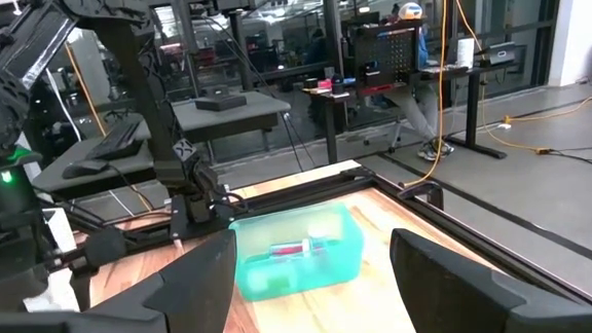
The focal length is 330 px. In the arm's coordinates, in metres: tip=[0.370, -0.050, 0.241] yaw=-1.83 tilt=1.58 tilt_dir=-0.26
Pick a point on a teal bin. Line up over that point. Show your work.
Teal bin: pixel (301, 242)
Going straight down, the gripper lands: below the picture
Offset right in the picture ≈ -0.019 m
Offset up in the picture ≈ 0.351 m
Picture right, in the arm's axes = (cos(yaw), sin(yaw)) = (cos(-1.83), sin(-1.83)) = (-0.256, -0.967)
Picture up, in the arm's axes = (-sin(yaw), cos(yaw)) = (0.967, -0.256)
Move = offset right × picture right + offset up × picture up = -0.019 × (-0.256, -0.967) + 0.351 × (0.967, -0.256) = (0.344, -0.071) m
Target = tip + move = (0.370, -0.050) + (0.344, -0.071) = (0.714, -0.121) m
Distance to move = √(0.344² + (-0.071)²) = 0.351 m
Lined up to begin with (within 0.02 m)? 0.351 ≥ 0.02, so no
